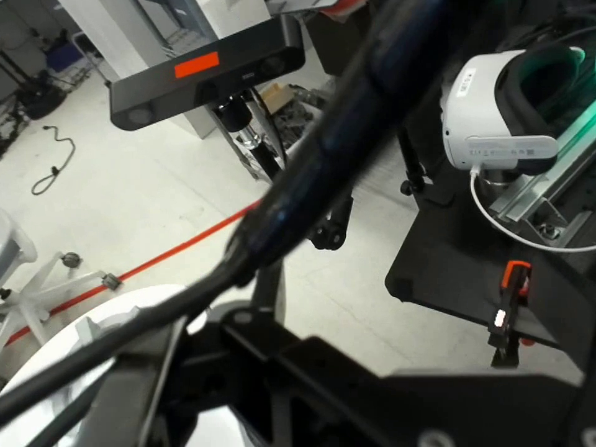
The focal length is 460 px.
For this image, determine the depth of the spot at pixel (x=28, y=131).
150.9 inches.
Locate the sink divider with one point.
Can't see any sink divider.
Give me the direct distance from the headset at (x=472, y=112) to the spot at pixel (x=559, y=57).
5.7 inches.
If I'm looking through this camera, how far away is the spot at pixel (x=47, y=175)?
122.9 inches.
